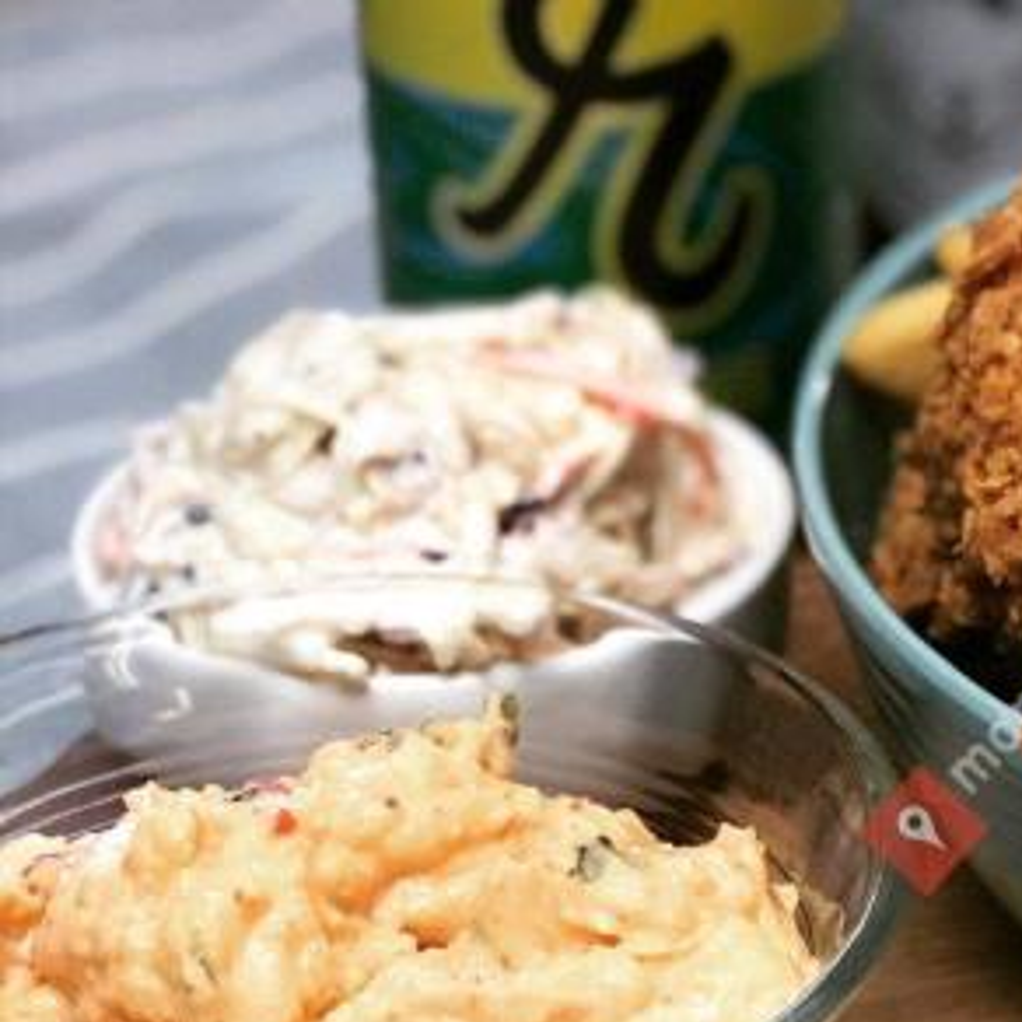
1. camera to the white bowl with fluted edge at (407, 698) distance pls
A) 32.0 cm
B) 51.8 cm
B)
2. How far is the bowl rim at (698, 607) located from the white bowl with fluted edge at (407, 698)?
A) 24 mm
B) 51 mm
B)
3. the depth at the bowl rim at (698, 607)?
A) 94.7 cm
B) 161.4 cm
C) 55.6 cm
C)
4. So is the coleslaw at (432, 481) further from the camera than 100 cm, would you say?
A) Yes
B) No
B)
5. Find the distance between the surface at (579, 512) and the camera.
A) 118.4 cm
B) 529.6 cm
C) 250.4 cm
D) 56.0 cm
D)
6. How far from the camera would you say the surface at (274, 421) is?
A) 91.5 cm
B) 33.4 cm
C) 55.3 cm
C)
